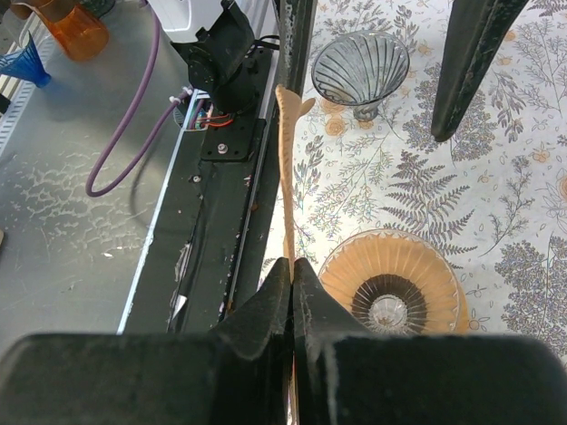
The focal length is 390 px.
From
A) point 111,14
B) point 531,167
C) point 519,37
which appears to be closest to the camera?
point 531,167

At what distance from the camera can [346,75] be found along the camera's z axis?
1.558ft

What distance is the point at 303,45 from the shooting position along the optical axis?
0.462 ft

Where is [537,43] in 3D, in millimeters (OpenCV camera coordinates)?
(325, -216, 490)

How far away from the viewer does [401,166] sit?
1.536 ft

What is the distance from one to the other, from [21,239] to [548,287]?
675 mm

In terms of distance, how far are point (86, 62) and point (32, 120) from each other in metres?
0.14

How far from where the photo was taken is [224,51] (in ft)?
1.50

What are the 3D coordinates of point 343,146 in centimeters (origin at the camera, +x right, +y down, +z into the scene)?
(7.7, -8.5, 50.1)

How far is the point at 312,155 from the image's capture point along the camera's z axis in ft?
1.67

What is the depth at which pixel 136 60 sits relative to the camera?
0.68 m

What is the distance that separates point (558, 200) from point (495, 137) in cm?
9.9

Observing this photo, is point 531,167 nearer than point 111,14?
Yes

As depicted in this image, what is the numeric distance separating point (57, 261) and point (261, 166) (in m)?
0.31

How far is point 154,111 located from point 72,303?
0.30m

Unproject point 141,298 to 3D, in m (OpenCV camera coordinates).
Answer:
(-0.174, 0.105, 0.482)

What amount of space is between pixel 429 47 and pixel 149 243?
0.46m

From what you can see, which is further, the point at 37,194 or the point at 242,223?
the point at 37,194

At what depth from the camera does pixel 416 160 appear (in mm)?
466

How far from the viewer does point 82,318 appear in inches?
19.47

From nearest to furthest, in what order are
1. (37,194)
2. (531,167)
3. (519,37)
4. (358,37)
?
(531,167), (358,37), (519,37), (37,194)

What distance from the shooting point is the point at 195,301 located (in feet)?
1.52

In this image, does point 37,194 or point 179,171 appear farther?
point 37,194
